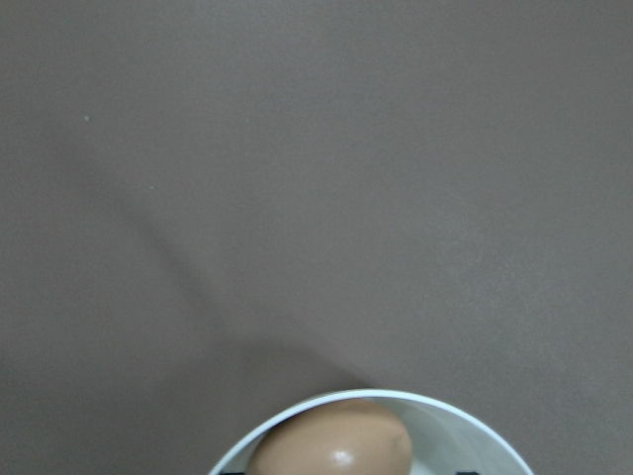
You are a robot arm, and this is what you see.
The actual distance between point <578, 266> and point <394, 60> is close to 12.0 centimetres.
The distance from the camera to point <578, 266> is 20.3 centimetres.
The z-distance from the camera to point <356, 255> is 18.3 centimetres.
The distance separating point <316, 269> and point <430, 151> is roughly 6.7 centimetres.
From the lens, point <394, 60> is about 18.3 centimetres away.
